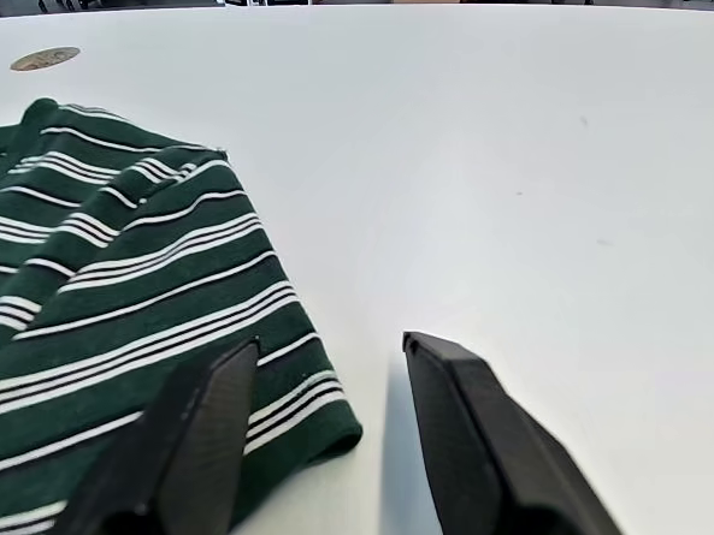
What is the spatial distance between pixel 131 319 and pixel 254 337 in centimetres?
4.4

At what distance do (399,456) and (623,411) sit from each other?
64 millimetres

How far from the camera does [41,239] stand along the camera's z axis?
0.483 ft

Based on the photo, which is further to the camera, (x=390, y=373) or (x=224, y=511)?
(x=390, y=373)

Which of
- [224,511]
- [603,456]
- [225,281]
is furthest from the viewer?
[225,281]

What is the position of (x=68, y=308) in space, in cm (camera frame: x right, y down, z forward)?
(-9.7, 1.4, 11.8)

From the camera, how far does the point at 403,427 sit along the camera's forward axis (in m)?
0.098

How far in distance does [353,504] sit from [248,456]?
1.16 inches

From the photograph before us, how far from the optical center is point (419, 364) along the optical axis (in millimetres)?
85

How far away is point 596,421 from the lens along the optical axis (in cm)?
9.9

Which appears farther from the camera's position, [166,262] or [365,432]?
[166,262]

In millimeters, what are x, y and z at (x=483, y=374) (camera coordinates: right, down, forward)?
(25, 21, 70)

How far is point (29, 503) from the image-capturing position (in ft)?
0.265

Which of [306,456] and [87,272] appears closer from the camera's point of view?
[306,456]

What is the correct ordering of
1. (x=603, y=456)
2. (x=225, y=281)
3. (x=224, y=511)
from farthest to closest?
(x=225, y=281) → (x=603, y=456) → (x=224, y=511)

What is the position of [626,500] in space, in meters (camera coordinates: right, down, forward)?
(0.065, 0.057, 0.086)

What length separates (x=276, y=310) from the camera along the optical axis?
0.393 ft

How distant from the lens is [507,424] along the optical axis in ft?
0.195

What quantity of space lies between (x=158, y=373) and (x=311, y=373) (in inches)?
1.84

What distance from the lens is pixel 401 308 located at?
0.126 m

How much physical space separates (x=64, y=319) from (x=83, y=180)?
8.7 centimetres

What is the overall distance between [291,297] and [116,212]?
8.9cm

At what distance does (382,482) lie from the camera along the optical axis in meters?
0.089
